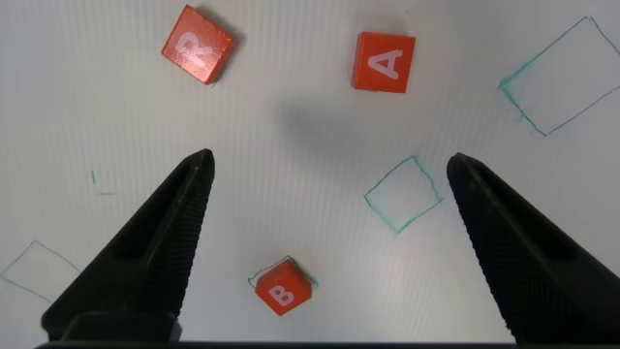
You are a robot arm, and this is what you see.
xyz of the green-outlined square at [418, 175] relative to the camera, in mm, axes x right, y down, z forward.
[76, 2, 207]
